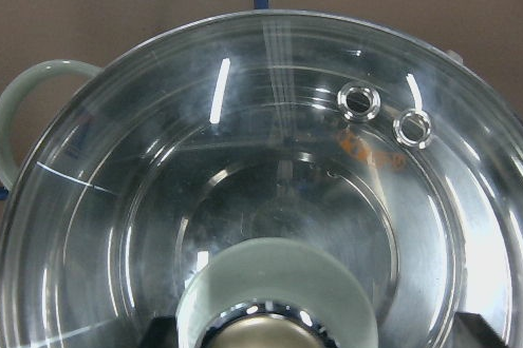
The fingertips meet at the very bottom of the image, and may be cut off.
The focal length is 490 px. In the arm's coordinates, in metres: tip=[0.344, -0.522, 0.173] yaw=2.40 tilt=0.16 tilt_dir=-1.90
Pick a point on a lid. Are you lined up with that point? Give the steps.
Lid: at (439, 240)
Spot straight below the gripper: (313, 331)
Offset right in the image ~ 0.067 m
Offset up in the image ~ 0.015 m
Image right, in the arm's axes = (cos(yaw), sin(yaw)) = (cos(2.40), sin(2.40)) = (-0.737, 0.675)
Image up, in the arm's axes = (-sin(yaw), cos(yaw)) = (-0.675, -0.737)
Move = offset right * image right + offset up * image up = 0.067 * (-0.737, 0.675) + 0.015 * (-0.675, -0.737) = (-0.060, 0.034) m
Target = tip + move = (0.344, -0.522) + (-0.060, 0.034) = (0.284, -0.488) m
Length of the move = sqrt((-0.060)**2 + 0.034**2) = 0.069 m
Lined up (within 0.02 m)? 0.069 >= 0.02, so no
